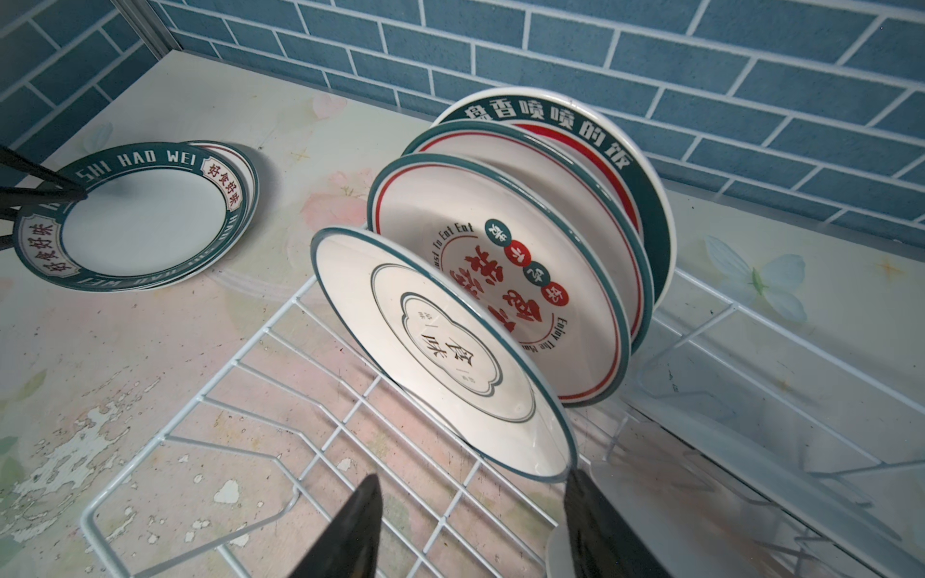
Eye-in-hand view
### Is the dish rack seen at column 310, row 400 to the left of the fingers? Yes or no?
yes

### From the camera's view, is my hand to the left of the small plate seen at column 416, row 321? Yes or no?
no

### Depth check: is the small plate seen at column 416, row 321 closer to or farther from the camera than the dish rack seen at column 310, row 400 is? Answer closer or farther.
closer

